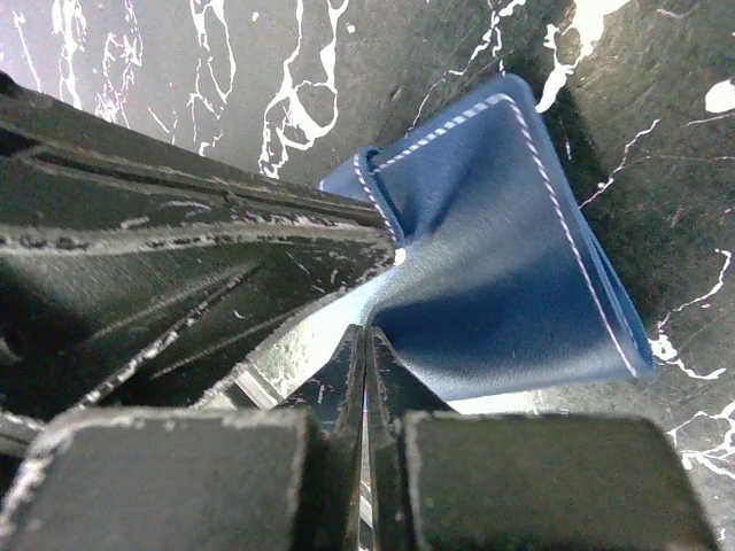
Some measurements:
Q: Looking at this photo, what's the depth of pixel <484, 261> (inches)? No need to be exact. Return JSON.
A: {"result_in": 4}
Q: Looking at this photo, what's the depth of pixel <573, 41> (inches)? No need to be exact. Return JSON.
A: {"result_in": 4}
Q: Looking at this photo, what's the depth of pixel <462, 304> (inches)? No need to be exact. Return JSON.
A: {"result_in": 5}
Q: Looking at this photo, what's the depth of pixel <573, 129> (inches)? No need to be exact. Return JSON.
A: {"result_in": 4}
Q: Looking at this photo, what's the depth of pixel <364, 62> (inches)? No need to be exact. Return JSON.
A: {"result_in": 5}
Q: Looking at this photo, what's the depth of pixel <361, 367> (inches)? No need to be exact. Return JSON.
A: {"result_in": 4}
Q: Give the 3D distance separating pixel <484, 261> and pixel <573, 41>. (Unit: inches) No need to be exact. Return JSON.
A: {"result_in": 2}
